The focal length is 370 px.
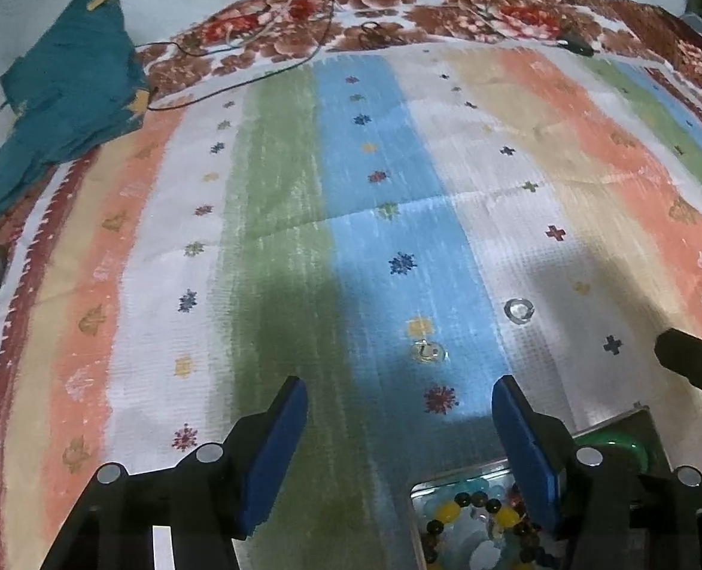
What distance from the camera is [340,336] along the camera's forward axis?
10.58 inches

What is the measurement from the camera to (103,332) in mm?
298

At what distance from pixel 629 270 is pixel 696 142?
412 millimetres

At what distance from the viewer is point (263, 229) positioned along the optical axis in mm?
340

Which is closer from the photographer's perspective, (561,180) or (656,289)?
(656,289)

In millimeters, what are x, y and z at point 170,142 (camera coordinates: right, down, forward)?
(-273, -208, 469)

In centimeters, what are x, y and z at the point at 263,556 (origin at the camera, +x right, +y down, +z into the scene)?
(-6.2, 16.9, 18.1)

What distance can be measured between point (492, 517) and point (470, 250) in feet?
0.68

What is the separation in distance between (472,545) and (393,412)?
10.3 centimetres

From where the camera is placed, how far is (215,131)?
0.46 metres

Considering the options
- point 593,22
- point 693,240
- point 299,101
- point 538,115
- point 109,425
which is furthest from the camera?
point 593,22

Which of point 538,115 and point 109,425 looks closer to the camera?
point 109,425

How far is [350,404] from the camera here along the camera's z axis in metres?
0.24

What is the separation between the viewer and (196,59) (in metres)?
0.63

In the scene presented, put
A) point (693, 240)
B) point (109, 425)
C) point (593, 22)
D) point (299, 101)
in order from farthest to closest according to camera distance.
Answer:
point (593, 22), point (299, 101), point (693, 240), point (109, 425)

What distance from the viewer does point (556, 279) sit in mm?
268

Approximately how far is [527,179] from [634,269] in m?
0.14

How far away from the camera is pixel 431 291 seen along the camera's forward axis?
0.922 ft

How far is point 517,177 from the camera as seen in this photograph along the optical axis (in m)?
0.33

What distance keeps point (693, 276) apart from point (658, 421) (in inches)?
6.86

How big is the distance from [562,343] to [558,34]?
0.74 m

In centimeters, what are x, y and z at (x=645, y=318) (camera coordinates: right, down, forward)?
(24.2, 2.7, 23.3)

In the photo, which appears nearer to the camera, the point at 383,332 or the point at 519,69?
the point at 383,332
